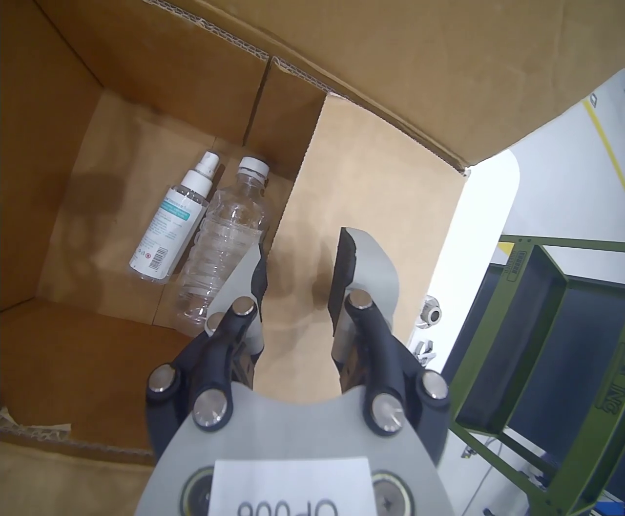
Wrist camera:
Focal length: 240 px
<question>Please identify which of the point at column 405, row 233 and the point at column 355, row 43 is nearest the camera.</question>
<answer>The point at column 355, row 43 is closest.</answer>
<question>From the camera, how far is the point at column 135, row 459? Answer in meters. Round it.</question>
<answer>About 0.13 meters from the camera.</answer>
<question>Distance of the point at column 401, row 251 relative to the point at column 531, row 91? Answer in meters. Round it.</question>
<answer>My estimate is 0.11 meters.</answer>
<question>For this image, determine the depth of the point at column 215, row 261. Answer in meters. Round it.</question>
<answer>Estimated at 0.23 meters.</answer>
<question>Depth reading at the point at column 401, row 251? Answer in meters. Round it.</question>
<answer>Maybe 0.15 meters.</answer>
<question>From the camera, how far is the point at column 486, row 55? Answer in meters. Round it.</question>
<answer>0.09 meters or so.</answer>
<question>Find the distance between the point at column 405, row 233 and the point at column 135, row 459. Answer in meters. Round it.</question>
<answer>Roughly 0.22 meters in a straight line.</answer>
